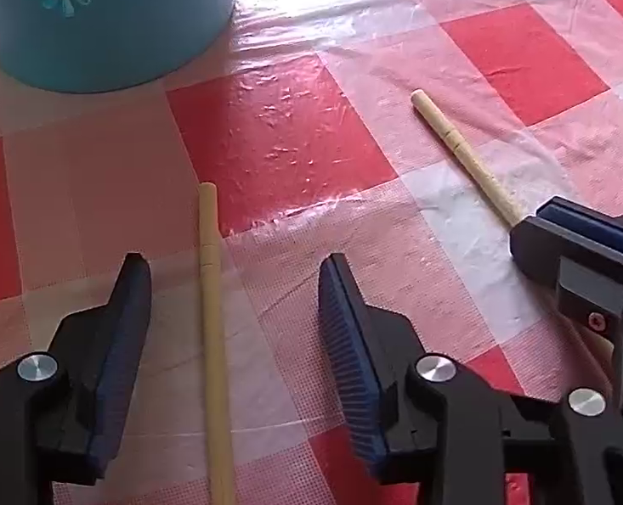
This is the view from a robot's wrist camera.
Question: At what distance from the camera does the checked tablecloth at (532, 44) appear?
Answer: 19.0 cm

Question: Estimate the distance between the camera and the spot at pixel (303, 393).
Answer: 12.4 cm

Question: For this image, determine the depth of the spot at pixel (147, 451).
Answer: 11.2 cm

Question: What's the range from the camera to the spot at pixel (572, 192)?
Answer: 15.8 cm

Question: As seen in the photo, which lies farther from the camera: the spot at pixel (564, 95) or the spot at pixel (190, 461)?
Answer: The spot at pixel (564, 95)

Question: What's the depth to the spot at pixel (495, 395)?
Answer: 8.2 cm

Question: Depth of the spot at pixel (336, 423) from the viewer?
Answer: 12.1 cm

